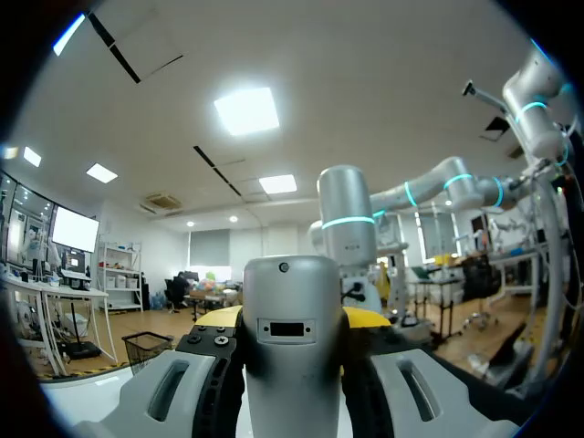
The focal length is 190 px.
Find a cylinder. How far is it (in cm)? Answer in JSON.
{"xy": [343, 192], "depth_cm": 32.9}
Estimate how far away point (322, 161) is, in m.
2.925
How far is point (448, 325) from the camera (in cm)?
166.9
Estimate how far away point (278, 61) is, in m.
1.245
